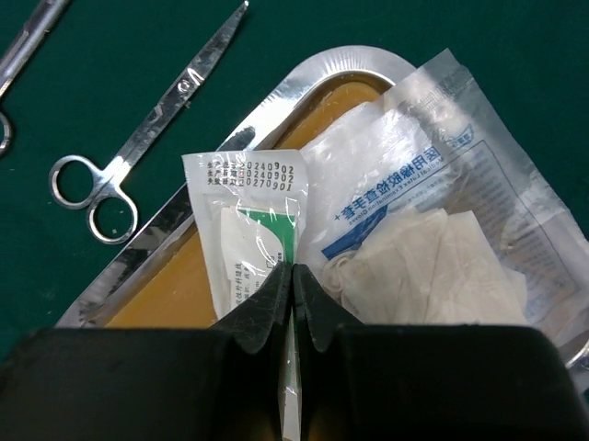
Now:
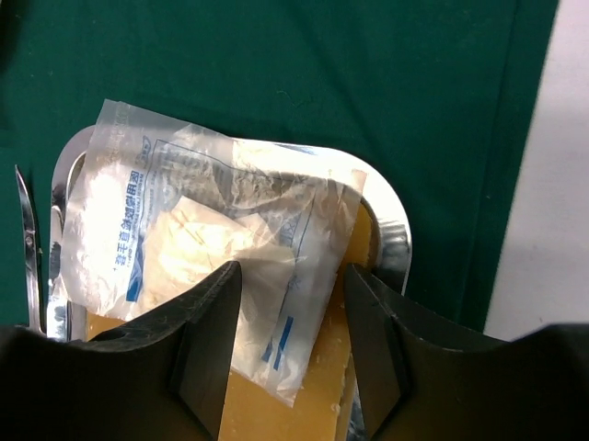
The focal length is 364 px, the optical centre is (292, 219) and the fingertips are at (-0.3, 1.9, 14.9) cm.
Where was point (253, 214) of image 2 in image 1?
[518, 272]
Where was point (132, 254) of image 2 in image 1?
[364, 217]
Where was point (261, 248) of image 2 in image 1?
[512, 312]
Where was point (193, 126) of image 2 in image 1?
[523, 155]
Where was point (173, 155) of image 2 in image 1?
[487, 167]
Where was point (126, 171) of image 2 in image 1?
[426, 141]
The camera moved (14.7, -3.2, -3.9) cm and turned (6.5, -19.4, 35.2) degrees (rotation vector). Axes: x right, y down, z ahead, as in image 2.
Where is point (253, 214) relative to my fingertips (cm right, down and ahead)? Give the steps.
In image 1: (518, 272)
Lens distortion: small
With the camera's turn undone = (518, 272) rotated by (-6.5, 19.4, -35.2) degrees = (736, 101)
Disparity in x = 736 - 253 = 483 px
Pixels from centre = 736 - 292 = 444 px
Depth = (focal length · move right - pixels from centre · move ahead) / disparity = (364 · 14.7 - 444 · (-3.9)) / 483 = (5350.8 - (-1731.6)) / 483 = 7082.4 / 483 = 14.7 cm
Right of the camera = (x - centre x) · depth / focal length = (253 - 292) · 14.7 / 364 = -1.6 cm
Down from the camera = (y - centre y) · depth / focal length = (214 - 219) · 14.7 / 364 = -0.2 cm
Offset = (right, down, depth) - fingertips = (-1.6, -0.2, 14.7) - (-0.3, 1.9, 14.9) = (-1.3, -2.1, -0.2) cm
If I closed now, would that point be between the fingertips? maybe
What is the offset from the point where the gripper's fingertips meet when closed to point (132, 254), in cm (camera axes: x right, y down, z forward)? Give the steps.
In image 1: (364, 217)
Lens distortion: small
With the camera's turn undone = (364, 217) rotated by (-6.5, 19.4, -35.2) degrees = (494, 172)
Disparity in x = 494 - 132 = 362 px
Pixels from centre = 494 - 292 = 202 px
Depth = (focal length · move right - pixels from centre · move ahead) / disparity = (364 · 14.7 - 202 · (-3.9)) / 362 = (5350.8 - (-787.8)) / 362 = 6138.6 / 362 = 17.0 cm
Right of the camera = (x - centre x) · depth / focal length = (132 - 292) · 17.0 / 364 = -7.5 cm
Down from the camera = (y - centre y) · depth / focal length = (254 - 219) · 17.0 / 364 = 1.6 cm
Offset = (right, down, depth) - fingertips = (-7.5, 1.6, 17.0) - (-0.3, 1.9, 14.9) = (-7.2, -0.3, 2.1) cm
If I closed now, would that point be between the fingertips? no
